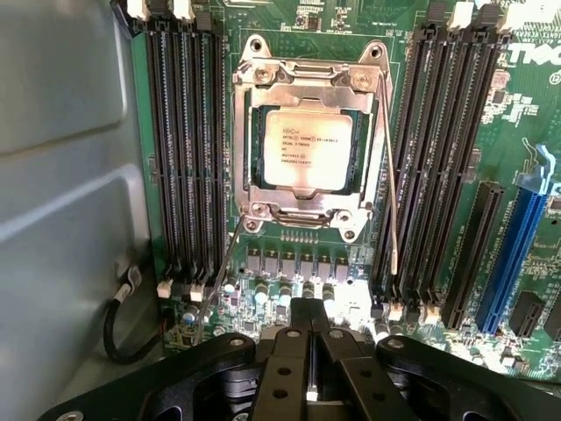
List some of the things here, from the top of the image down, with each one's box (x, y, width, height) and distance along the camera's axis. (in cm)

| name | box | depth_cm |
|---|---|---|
| green motherboard | [131, 0, 430, 382] | 16.9 |
| metal CPU socket bracket | [232, 34, 161, 209] | 16.3 |
| black PCIe slot | [146, 34, 31, 226] | 16.9 |
| black PCIe slot | [371, 42, 58, 254] | 16.1 |
| black PCIe slot | [425, 44, 75, 245] | 15.6 |
| black PCIe slot | [442, 182, 62, 148] | 17.3 |
| blue PCIe slot | [476, 189, 73, 146] | 17.0 |
| black cable | [103, 298, 58, 67] | 17.9 |

